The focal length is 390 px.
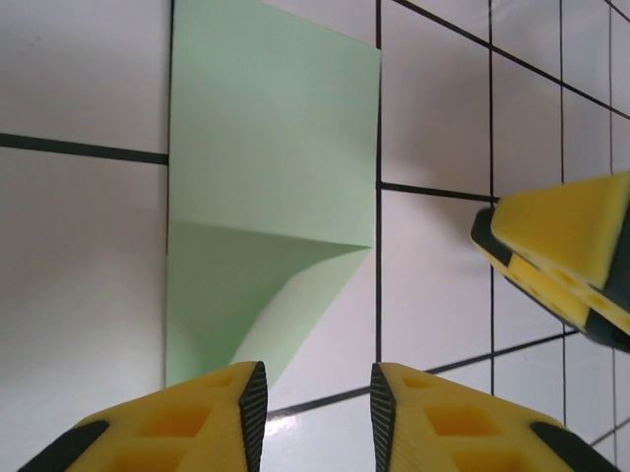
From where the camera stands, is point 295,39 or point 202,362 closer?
point 202,362

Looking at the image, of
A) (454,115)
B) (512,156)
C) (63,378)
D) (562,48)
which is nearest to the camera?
(63,378)

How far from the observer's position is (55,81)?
119mm

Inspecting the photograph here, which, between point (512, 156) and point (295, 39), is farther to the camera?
point (512, 156)

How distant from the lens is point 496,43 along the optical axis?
258 millimetres

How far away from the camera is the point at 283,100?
164mm

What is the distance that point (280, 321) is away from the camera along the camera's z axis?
0.533ft

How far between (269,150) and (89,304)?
87 millimetres

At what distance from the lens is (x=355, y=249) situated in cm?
18.6

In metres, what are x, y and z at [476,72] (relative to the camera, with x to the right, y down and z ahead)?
(0.103, -0.105, 0.244)

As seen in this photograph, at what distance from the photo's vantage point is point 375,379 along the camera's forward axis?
0.087m

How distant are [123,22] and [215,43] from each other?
0.032 m

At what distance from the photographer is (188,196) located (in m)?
0.141

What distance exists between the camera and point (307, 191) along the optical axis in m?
0.171

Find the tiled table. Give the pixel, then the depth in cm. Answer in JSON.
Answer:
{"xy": [79, 79], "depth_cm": 12.2}

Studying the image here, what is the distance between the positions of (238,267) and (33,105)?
8.4 centimetres

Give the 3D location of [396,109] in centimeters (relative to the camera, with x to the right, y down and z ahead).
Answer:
(4.3, -6.7, 20.2)

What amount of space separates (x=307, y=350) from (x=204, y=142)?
0.316 ft
